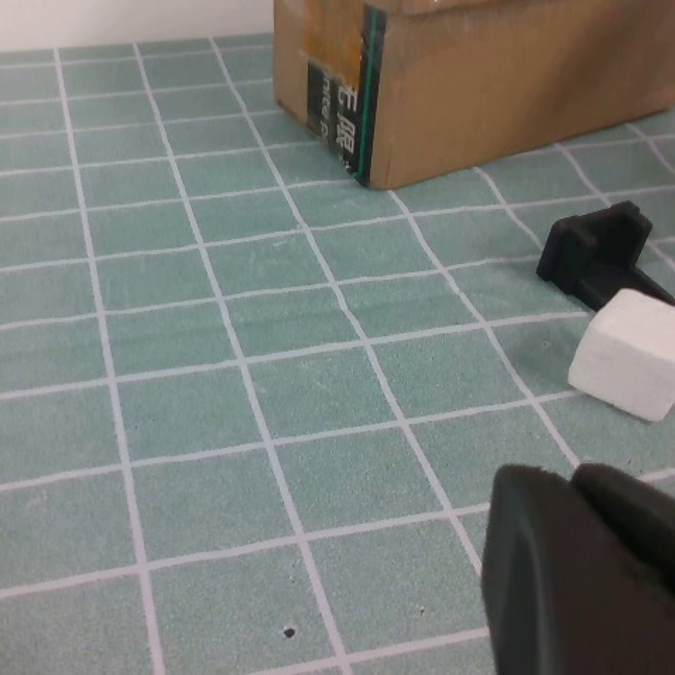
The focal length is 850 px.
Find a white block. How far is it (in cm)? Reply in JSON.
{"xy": [627, 365], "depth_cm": 28.9}
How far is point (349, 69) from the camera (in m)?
0.387
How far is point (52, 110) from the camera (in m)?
0.468
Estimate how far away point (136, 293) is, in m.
0.349
